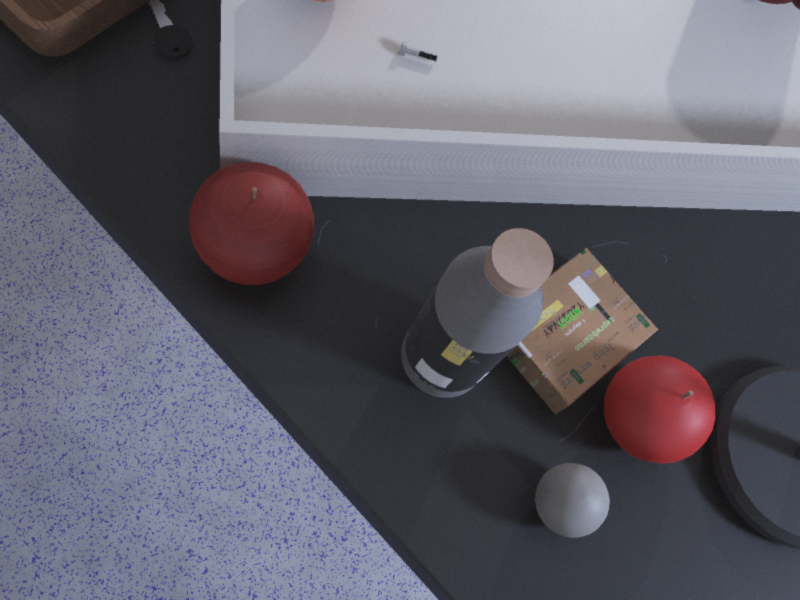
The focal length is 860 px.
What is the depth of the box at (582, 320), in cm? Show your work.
True size ~ 8.6 cm
Edges: (521, 373), (620, 288)
Apparent size = sqrt((620 - 521)**2 + (373 - 288)**2) = 130 px
Distance = focal length * true size / apparent size = 860 * 8.6 / 130 = 56.9 cm
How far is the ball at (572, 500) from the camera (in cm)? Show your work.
True size ~ 4.2 cm
Edges: (572, 463), (572, 537)
Apparent size = 537 - 463 = 74 px
Distance = focal length * true size / apparent size = 860 * 4.2 / 74 = 48.8 cm
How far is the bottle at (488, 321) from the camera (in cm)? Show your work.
True size ~ 5.2 cm
Edges: (443, 276), (514, 347)
Apparent size = sqrt((514 - 443)**2 + (347 - 276)**2) = 100 px
Distance = focal length * true size / apparent size = 860 * 5.2 / 100 = 44.7 cm
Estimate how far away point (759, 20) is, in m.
0.694
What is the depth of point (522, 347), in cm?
52.9
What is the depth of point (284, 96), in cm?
58.5
